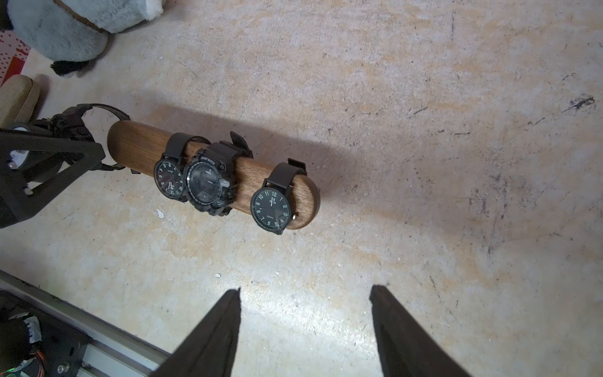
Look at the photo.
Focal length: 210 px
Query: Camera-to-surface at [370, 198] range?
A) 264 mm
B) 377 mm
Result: A
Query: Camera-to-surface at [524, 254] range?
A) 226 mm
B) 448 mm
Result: A
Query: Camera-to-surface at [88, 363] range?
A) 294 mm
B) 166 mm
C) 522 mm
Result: A
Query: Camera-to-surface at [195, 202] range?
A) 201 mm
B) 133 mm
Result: A
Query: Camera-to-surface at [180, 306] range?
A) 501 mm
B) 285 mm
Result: B
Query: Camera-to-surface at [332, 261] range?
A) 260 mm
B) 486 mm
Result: A
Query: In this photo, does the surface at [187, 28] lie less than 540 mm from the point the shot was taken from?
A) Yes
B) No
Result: A
